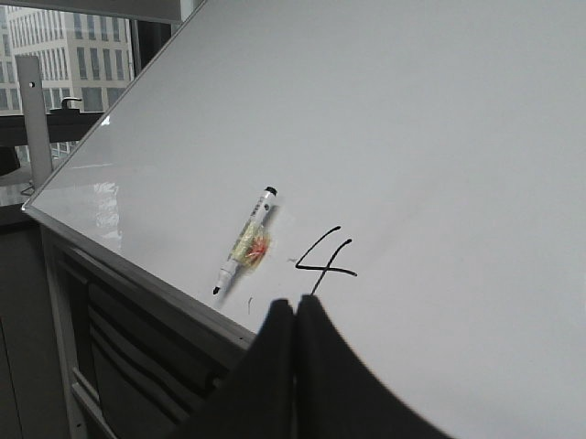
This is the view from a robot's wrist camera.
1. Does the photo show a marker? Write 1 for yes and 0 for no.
1
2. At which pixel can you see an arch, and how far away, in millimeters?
arch not found
